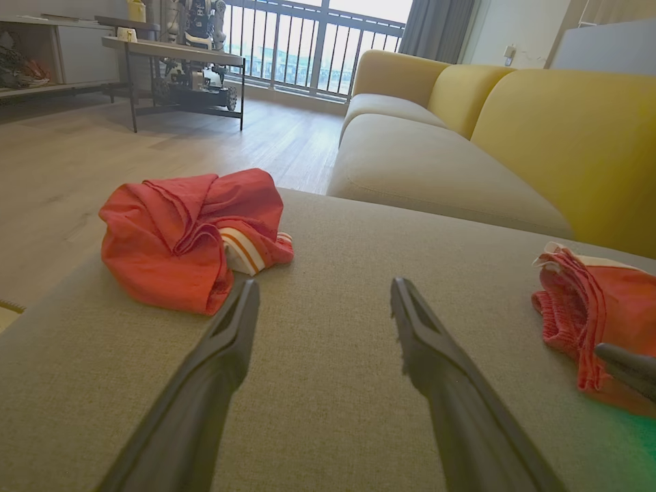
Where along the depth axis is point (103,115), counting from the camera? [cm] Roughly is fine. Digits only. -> 208
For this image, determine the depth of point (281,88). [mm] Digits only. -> 3530
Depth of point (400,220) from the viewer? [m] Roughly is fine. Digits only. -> 0.49
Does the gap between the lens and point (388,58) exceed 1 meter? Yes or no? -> Yes
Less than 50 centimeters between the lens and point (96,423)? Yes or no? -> Yes
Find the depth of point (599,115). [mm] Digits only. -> 789
